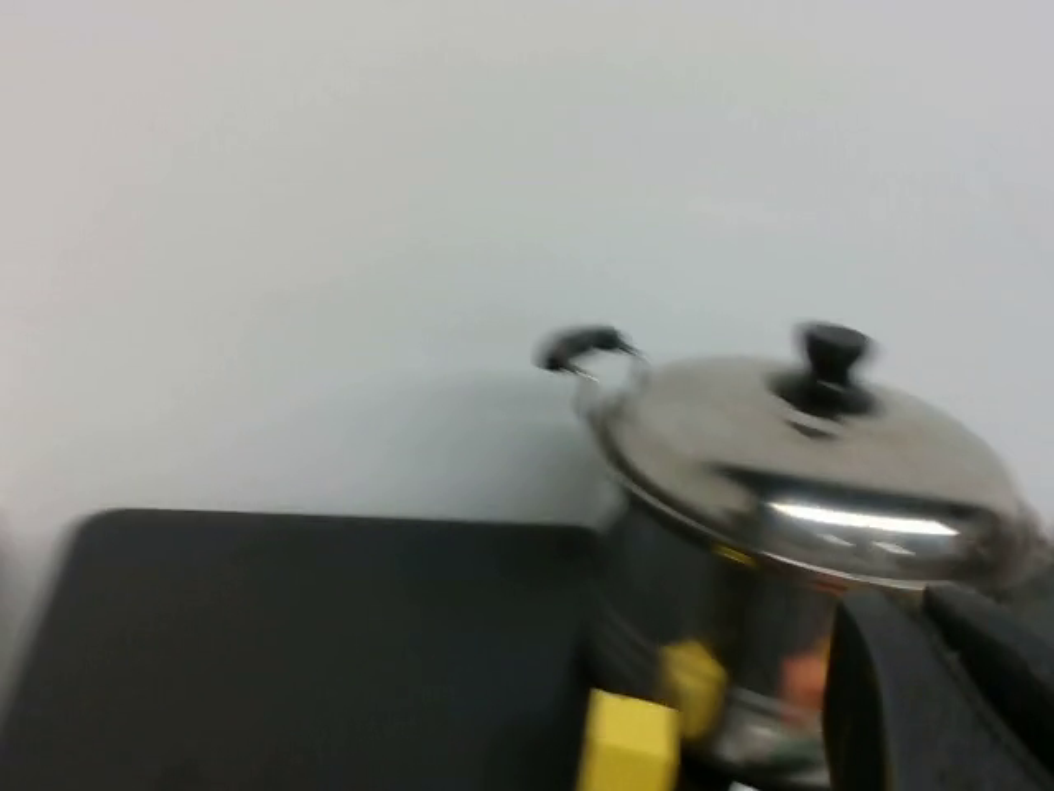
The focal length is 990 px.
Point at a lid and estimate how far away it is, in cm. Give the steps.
Location: (811, 465)
Edges: (627, 392), (1022, 503)
Apparent size = sqrt((1022 - 627)^2 + (503 - 392)^2) = 410 px
Real size ≈ 20.5 cm
Distance from the camera = focal length * real size / apparent size = 990 * 20.5 / 410 = 49.5 cm
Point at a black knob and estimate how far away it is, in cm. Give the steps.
Location: (835, 346)
Edges: (804, 348), (857, 361)
Apparent size = sqrt((857 - 804)^2 + (361 - 348)^2) = 55 px
Real size ≈ 2.7 cm
Distance from the camera = focal length * real size / apparent size = 990 * 2.7 / 55 = 48.6 cm
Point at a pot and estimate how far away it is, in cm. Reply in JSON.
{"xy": [781, 485], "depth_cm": 46.2}
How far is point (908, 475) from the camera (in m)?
0.481
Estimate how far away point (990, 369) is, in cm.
72.9
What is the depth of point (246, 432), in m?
0.655
